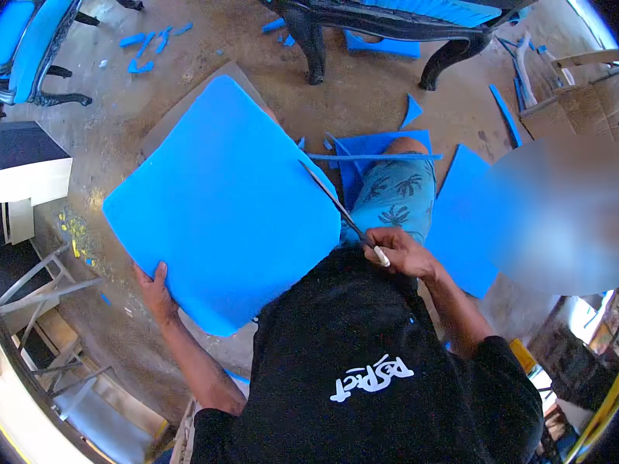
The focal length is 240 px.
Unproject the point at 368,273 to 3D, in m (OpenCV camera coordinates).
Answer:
(0.098, 0.070, 0.383)

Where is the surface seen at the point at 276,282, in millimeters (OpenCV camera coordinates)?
(-56, 85, 392)

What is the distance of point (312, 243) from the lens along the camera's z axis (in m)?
0.376

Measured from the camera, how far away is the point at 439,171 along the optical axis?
63.9cm

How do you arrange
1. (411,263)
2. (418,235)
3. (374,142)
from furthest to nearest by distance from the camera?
(374,142), (418,235), (411,263)

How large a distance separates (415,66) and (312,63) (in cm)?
32.5

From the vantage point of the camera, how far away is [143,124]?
63.7 cm

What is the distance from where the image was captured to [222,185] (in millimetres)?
382

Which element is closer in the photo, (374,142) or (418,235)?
(418,235)

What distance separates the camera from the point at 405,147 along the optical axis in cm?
57.8

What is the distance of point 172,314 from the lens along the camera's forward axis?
0.386m

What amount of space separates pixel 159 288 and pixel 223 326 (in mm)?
149

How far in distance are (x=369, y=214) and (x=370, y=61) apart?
0.507m

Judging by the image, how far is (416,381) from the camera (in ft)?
1.117

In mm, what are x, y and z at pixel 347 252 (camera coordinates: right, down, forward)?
(64, 35, 403)

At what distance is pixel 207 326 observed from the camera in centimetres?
42.5

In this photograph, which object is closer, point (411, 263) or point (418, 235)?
point (411, 263)

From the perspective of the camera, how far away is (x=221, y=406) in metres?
0.322

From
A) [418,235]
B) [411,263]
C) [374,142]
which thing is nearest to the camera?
[411,263]

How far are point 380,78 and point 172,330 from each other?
0.836 m

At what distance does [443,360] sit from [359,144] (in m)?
0.568

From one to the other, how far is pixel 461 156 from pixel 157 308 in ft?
2.979

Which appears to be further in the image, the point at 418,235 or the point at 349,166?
the point at 349,166
